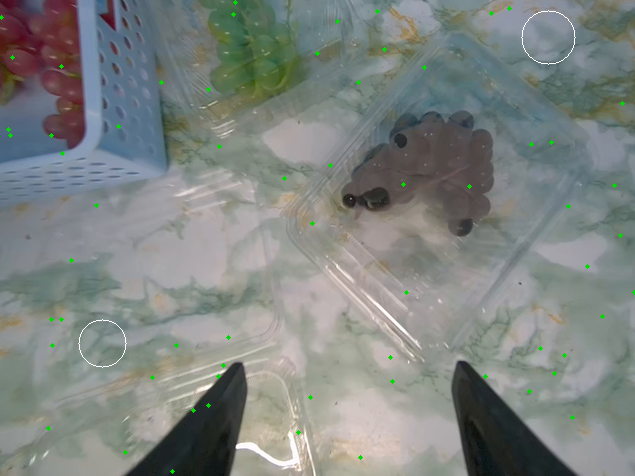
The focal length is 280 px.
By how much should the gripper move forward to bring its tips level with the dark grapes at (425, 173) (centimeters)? 12.6
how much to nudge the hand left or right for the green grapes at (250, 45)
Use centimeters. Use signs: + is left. +7.5
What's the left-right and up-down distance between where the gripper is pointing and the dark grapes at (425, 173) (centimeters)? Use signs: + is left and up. -5.6, +2.4
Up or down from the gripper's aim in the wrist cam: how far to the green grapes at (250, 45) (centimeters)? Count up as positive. +10.0
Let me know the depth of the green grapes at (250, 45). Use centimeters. 22.5
